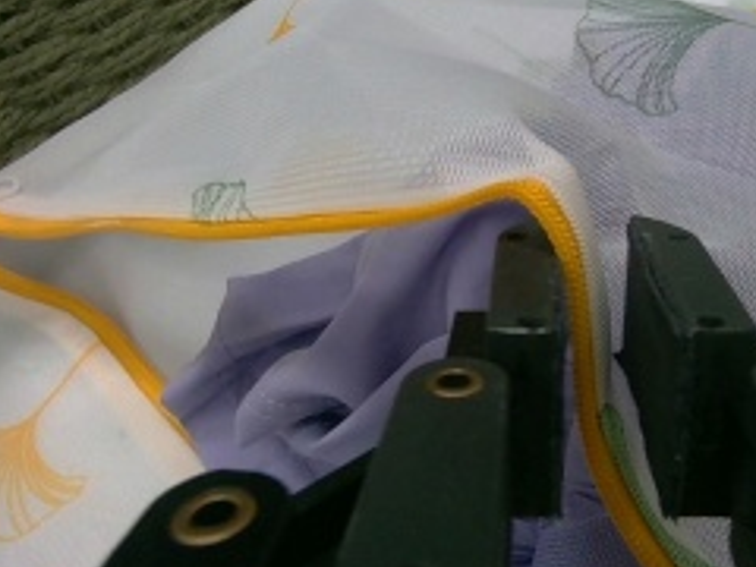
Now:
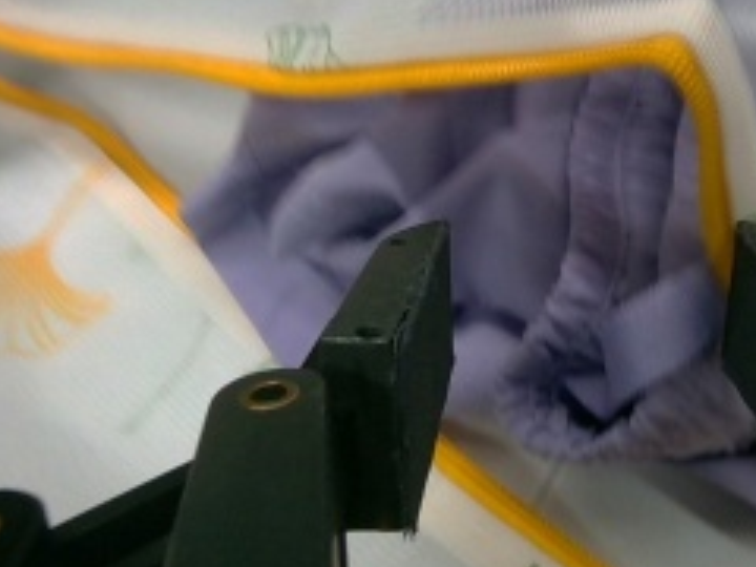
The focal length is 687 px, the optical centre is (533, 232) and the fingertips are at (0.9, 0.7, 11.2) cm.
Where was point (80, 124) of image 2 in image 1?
[75, 310]
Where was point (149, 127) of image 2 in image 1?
[140, 316]
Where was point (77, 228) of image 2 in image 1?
[64, 407]
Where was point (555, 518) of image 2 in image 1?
out of view
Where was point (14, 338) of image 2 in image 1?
out of view
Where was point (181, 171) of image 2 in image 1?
[165, 358]
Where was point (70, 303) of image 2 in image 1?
[50, 485]
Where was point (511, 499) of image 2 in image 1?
out of view
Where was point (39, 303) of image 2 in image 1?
[21, 485]
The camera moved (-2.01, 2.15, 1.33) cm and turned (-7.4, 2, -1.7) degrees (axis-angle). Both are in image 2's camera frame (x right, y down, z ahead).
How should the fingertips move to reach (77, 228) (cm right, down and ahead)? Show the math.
Same point in image 1: (64, 407)
Lens distortion: small
With the camera's turn undone = (64, 407) rotated by (7.4, -2, 1.7) degrees = (36, 304)
Parallax in y = 304 − 228 = 76 px
Pixels from centre = 304 − 232 = 72 px
Depth = (focal length × move down − pixels from centre × move ahead) / parallax = (687 × 2.15 − 72 × 1.33) / 76 = (1477.05 − 95.76) / 76 = 1381.29 / 76 = 18.2 cm
Right of the camera = (x − centre x) × depth / focal length = (77 − 533) × 18.2 / 687 = -12.1 cm
Down from the camera = (y − centre y) × depth / focal length = (228 − 232) × 18.2 / 687 = -0.1 cm
Offset = (right, down, depth) − fingertips = (-12.1, -0.1, 18.2) − (0.9, 0.7, 11.2) = (-13.0, -0.8, 7.0) cm
Is that point where the fingertips would close? no
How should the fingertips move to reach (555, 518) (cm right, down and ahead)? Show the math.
Same point in image 1: out of view, so can't triangulate
Estimated depth ≈ 13.3 cm
Right of the camera = (x − centre x) × depth / focal length = (555 − 533) × 13.3 / 687 = 0.4 cm
Down from the camera = (y − centre y) × depth / focal length = (518 − 232) × 13.3 / 687 = 5.5 cm
Offset = (right, down, depth) − fingertips = (0.4, 5.5, 13.3) − (0.9, 0.7, 11.2) = (-0.5, 4.8, 2.1) cm
Is that point where the fingertips would close? no
